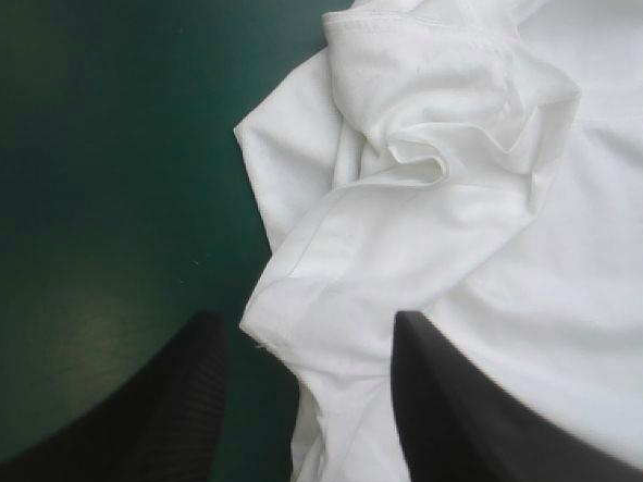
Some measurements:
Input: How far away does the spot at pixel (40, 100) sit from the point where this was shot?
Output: About 11.8 in.
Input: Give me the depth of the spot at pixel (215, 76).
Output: About 11.8 in.
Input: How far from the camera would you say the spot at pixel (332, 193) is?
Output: About 10.6 in.
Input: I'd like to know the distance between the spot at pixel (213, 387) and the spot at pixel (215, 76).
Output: About 9.1 in.
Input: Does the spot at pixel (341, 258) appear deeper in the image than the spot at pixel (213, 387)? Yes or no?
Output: Yes.
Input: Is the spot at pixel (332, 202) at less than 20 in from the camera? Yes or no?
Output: Yes.
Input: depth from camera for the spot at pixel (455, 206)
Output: About 11.4 in.
